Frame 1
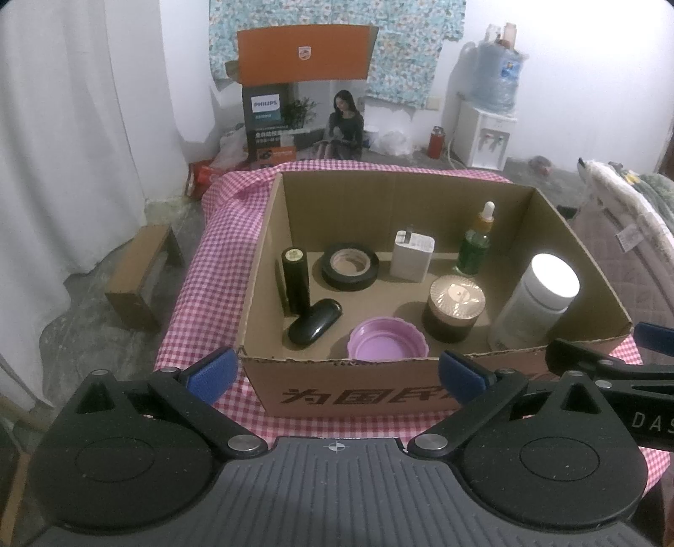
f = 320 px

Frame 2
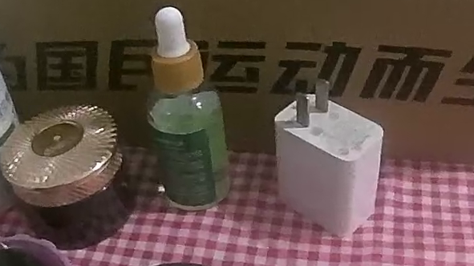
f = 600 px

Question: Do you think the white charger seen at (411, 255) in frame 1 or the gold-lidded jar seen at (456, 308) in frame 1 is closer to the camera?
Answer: gold-lidded jar

